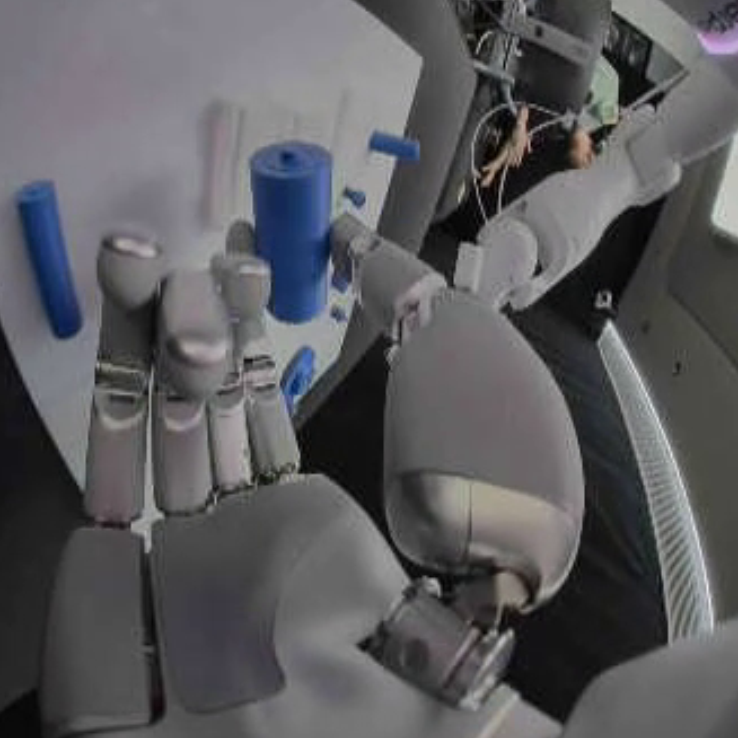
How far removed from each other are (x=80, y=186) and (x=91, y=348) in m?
0.07

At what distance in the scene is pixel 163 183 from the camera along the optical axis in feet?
0.33

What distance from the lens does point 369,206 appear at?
317mm

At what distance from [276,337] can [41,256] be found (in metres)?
0.21

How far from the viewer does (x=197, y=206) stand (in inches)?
4.91

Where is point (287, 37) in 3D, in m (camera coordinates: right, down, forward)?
(-0.036, -0.138, 0.114)

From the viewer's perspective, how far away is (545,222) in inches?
14.58

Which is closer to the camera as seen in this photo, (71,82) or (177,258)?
(71,82)

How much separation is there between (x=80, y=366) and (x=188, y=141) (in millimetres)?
104

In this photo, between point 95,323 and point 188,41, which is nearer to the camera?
point 188,41

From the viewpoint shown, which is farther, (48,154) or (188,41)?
(188,41)

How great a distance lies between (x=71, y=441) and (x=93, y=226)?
0.10 meters

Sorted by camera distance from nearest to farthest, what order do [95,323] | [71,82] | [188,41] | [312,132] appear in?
[71,82]
[188,41]
[95,323]
[312,132]

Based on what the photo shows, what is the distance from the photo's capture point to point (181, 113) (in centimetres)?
9.1

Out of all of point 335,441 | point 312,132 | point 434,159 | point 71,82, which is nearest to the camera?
point 71,82

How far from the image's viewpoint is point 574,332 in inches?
106.74

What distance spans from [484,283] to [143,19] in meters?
0.41

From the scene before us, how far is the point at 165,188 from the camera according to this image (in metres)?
0.10

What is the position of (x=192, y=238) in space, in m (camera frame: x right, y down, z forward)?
(-0.090, -0.053, 0.132)

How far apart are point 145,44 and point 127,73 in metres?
0.01

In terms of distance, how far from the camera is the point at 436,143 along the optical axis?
1.518 feet

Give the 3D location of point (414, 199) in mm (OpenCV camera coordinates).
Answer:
(85, -230, 491)

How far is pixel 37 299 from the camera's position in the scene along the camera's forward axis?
69mm
